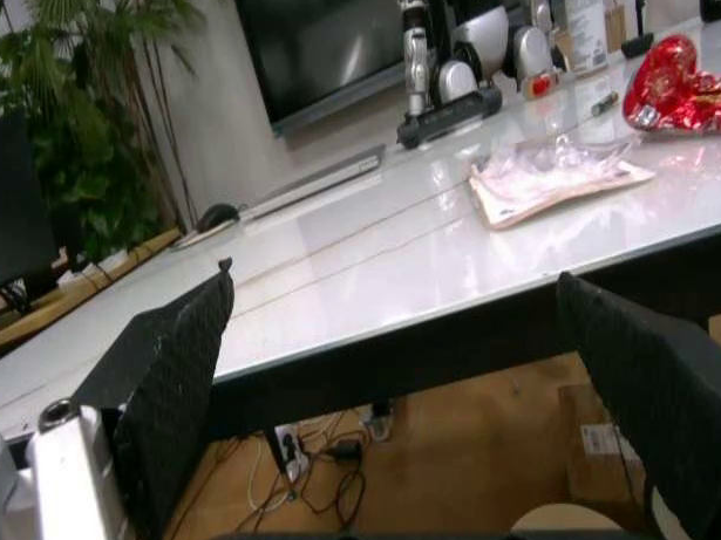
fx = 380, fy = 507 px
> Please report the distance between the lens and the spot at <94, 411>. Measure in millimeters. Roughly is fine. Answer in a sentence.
The range from the camera to the spot at <94, 411> is 69 mm.
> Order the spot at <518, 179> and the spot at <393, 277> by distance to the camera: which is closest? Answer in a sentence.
Looking at the spot at <518, 179> and the spot at <393, 277>, the camera sits closer to the spot at <393, 277>.
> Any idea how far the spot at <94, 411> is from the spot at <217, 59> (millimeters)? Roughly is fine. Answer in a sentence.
The straight-line distance between the spot at <94, 411> and the spot at <217, 59> is 2880 mm.
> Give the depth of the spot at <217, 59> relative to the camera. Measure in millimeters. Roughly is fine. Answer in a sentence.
From the look of it, the spot at <217, 59> is 2567 mm from the camera.
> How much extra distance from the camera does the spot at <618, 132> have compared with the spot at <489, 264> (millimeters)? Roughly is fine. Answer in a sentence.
The spot at <618, 132> sits deeper in the scene than the spot at <489, 264>, by 114 mm.
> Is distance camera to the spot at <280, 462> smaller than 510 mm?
No
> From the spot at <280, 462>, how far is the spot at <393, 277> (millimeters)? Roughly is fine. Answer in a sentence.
The distance from the spot at <280, 462> to the spot at <393, 277> is 1123 mm.
